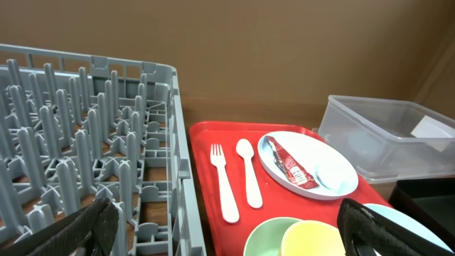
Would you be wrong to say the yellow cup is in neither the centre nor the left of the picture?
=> no
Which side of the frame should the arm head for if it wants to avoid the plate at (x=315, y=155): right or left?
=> left
